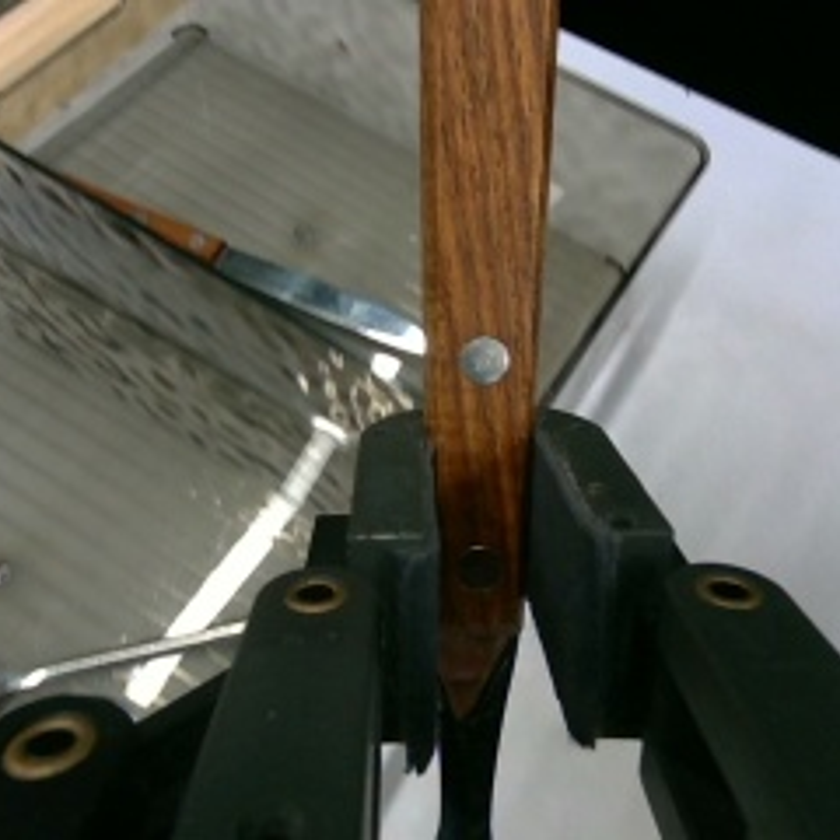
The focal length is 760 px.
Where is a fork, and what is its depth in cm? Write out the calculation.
Position in the image: (481, 264)
Endpoints: (425, 407), (533, 407)
Size in pixels = 533 - 425 = 108 px
Actual size ~ 1.2 cm
Depth = focal length * actual size / size in pixels = 760 * 1.2 / 108 = 8.4 cm
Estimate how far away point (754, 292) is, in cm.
34.3
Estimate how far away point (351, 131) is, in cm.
36.2
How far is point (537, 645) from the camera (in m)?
0.266
